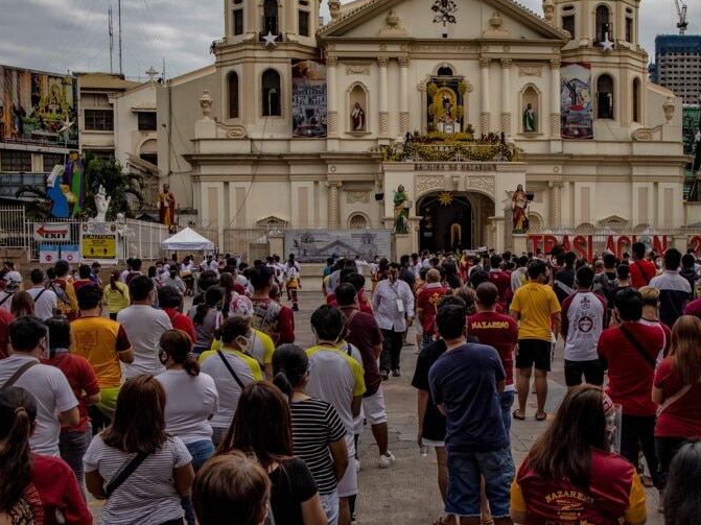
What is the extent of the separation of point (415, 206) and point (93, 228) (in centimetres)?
1907

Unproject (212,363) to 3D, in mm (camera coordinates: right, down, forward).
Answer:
(-915, 679, 5961)

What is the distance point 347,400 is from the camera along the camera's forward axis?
577 cm

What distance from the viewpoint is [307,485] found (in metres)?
4.00

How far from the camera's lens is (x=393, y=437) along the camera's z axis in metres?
9.36

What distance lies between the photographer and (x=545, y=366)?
946 cm

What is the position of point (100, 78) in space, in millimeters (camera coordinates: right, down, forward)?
(-20283, -15143, 72814)

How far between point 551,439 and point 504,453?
2.15 metres

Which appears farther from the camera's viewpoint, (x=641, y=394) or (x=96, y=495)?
(x=641, y=394)

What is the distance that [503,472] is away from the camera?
561cm

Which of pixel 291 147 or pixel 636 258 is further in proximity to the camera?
pixel 291 147

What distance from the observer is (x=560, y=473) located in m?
3.48

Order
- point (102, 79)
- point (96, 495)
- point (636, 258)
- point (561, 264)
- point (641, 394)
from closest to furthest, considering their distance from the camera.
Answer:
point (96, 495)
point (641, 394)
point (636, 258)
point (561, 264)
point (102, 79)

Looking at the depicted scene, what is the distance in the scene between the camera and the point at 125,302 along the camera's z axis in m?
12.7

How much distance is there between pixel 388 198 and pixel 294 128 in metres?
7.59

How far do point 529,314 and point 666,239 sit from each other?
22.9 m

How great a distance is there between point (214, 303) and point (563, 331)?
3845 millimetres

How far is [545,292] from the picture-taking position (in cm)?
928

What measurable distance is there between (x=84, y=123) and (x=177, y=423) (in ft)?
208

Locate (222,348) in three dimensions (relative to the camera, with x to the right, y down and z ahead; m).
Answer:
(-0.88, 0.59, 6.14)

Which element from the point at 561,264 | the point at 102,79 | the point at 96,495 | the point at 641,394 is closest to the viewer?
the point at 96,495

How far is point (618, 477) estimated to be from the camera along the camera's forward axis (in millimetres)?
3455
